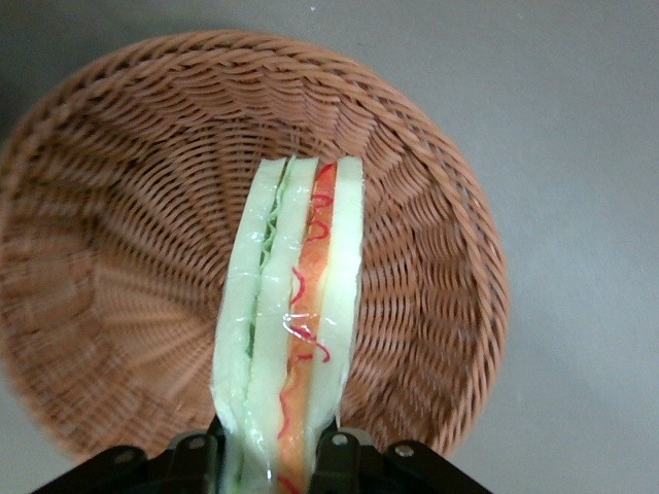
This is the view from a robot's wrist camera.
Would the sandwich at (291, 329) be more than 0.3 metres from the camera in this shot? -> No.
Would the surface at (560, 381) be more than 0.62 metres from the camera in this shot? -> No.
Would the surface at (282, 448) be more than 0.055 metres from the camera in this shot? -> Yes.
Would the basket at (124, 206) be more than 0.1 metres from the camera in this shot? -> Yes.
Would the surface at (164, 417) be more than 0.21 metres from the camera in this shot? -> Yes.
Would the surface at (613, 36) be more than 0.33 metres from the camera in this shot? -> No.
